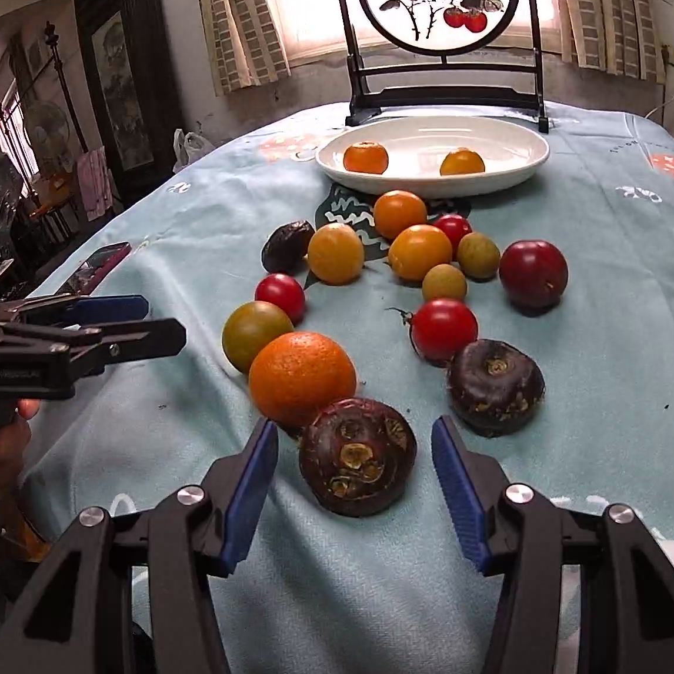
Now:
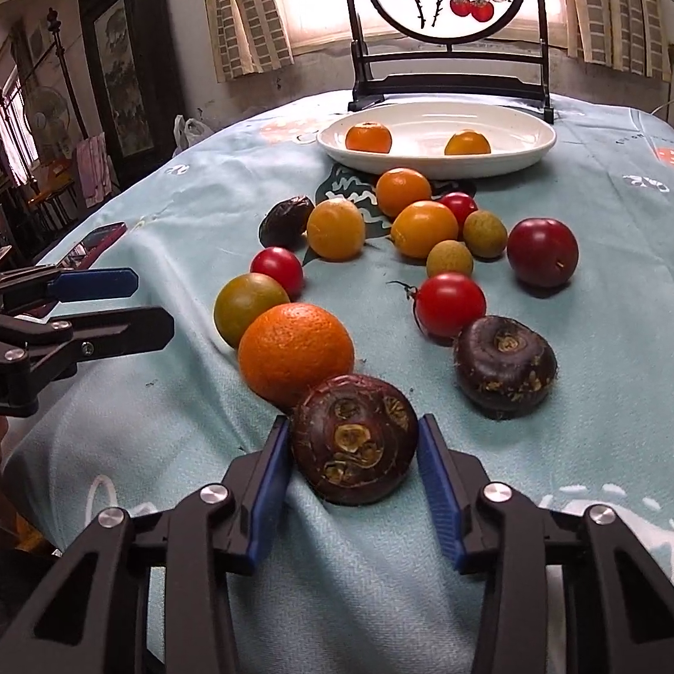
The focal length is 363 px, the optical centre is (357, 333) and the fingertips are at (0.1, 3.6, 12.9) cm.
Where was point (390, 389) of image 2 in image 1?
[391, 411]
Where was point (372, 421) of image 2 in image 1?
[374, 441]
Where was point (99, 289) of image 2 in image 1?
[113, 313]
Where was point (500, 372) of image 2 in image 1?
[489, 394]
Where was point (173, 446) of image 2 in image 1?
[188, 465]
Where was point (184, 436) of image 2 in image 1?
[198, 455]
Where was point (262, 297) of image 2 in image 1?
[267, 325]
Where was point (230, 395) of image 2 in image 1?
[239, 416]
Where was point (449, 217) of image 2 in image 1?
[443, 240]
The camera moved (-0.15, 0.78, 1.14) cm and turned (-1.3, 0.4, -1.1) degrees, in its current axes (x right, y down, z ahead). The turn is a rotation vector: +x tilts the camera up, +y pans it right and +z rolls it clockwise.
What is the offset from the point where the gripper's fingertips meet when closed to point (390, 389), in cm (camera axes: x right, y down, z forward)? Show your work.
In image 1: (391, 411)
Lens distortion: too large to triangulate
Depth by eye ≈ 11.9 cm
Right of the camera = (x − centre x) × depth / focal length = (390 − 357) × 11.9 / 363 = 1.1 cm
Down from the camera = (y − centre y) × depth / focal length = (389 − 333) × 11.9 / 363 = 1.8 cm
From the fingertips = (right, down, depth) − fingertips = (1.1, 1.8, 11.9) − (0.1, 3.6, 12.9) = (1.0, -1.8, -1.0) cm
Between the fingers? no
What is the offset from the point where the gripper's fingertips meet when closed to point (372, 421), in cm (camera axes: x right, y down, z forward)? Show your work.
In image 1: (374, 441)
Lens distortion: too large to triangulate
Depth by eye ≈ 11.0 cm
Right of the camera = (x − centre x) × depth / focal length = (372 − 357) × 11.0 / 363 = 0.5 cm
Down from the camera = (y − centre y) × depth / focal length = (421 − 333) × 11.0 / 363 = 2.7 cm
From the fingertips = (right, down, depth) − fingertips = (0.5, 2.7, 11.0) − (0.1, 3.6, 12.9) = (0.4, -0.9, -1.9) cm
Between the fingers? maybe
